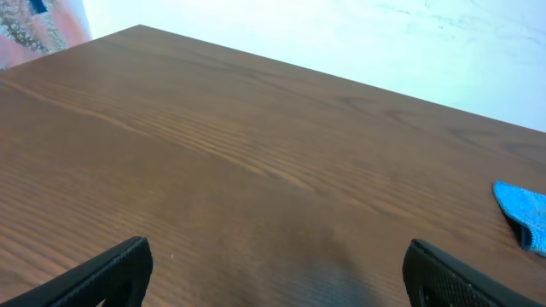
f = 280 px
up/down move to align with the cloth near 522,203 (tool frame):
Down: 5.5 inches.
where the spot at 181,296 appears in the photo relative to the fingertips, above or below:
Below.
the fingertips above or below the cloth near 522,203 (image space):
Below.
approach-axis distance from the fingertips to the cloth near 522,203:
8.6 inches.
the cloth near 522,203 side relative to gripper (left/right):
Right.
